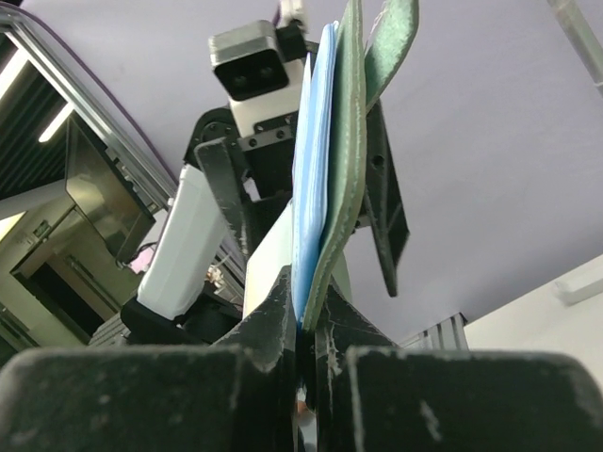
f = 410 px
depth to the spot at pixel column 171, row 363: 3.4 centimeters
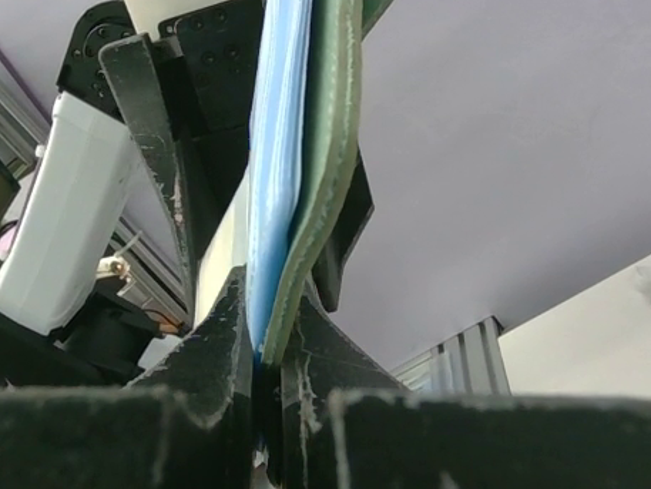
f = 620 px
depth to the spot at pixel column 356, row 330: 81.1 centimeters
